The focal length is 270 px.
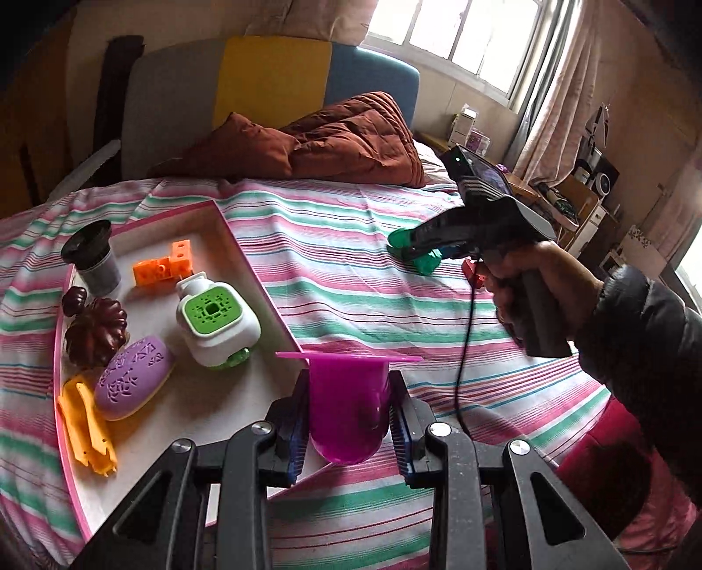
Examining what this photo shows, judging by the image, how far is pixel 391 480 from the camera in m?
0.152

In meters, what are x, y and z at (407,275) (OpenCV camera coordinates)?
(0.069, -0.037, 0.313)

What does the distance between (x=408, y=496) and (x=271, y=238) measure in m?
0.273

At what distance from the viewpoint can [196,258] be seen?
0.243m

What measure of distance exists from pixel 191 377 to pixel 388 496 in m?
0.159

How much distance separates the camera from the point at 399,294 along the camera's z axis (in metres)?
0.285

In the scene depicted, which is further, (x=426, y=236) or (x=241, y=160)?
(x=241, y=160)

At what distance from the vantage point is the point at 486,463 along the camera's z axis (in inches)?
2.48

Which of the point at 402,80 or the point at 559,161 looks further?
the point at 559,161

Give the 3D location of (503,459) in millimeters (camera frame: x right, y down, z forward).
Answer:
(47, 47, 63)

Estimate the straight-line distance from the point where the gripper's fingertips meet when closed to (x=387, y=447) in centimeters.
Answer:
7.6

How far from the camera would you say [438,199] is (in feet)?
1.684

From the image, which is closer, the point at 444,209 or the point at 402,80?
the point at 444,209

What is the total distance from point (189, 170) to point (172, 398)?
37.6cm

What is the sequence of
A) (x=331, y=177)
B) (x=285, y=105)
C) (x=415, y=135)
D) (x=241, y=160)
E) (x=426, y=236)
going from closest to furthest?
(x=426, y=236) < (x=241, y=160) < (x=331, y=177) < (x=285, y=105) < (x=415, y=135)

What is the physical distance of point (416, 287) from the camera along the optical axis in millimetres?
301

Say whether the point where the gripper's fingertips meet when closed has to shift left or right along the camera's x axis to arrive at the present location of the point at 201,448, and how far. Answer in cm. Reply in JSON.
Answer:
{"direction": "left", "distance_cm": 4.7}

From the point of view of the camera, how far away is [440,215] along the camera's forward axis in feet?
0.734

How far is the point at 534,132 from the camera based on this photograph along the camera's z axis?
3.520 ft

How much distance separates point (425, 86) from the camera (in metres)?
0.971

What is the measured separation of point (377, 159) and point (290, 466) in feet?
1.715

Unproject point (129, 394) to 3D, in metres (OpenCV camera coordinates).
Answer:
(-0.138, 0.055, 0.121)

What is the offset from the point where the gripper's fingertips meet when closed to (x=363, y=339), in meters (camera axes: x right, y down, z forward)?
(0.013, -0.007, 0.098)

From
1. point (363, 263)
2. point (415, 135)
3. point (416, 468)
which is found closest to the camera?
point (416, 468)

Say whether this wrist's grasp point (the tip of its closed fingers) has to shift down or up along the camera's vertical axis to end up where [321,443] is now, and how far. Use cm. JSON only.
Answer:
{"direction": "down", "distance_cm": 1.7}

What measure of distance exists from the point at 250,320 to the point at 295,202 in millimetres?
254

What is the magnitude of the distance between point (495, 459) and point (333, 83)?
103.7cm
